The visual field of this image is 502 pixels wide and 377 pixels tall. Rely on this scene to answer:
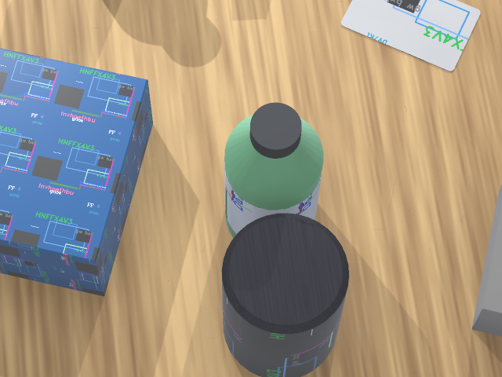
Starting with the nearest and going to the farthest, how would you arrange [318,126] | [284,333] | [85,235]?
1. [284,333]
2. [85,235]
3. [318,126]

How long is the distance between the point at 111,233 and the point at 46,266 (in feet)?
0.150

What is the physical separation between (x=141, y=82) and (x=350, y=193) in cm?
16.1

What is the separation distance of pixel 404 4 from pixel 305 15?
0.071 meters

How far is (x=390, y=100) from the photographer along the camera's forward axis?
1020mm

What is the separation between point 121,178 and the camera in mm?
931

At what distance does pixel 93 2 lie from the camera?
1.046m

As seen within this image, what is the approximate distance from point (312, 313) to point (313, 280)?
0.020m

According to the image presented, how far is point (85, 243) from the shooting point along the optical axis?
90.5 centimetres

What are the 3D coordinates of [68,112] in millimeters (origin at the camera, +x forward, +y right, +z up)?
(938, -116, 48)

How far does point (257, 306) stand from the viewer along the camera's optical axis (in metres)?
0.847

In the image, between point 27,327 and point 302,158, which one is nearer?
point 302,158

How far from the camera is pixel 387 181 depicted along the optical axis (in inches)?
39.24

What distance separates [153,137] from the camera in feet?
3.305

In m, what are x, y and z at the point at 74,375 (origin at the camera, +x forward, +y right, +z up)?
(0.944, -0.112, -0.119)

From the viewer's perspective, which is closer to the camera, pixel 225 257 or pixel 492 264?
pixel 225 257

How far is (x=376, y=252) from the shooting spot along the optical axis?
0.978 meters
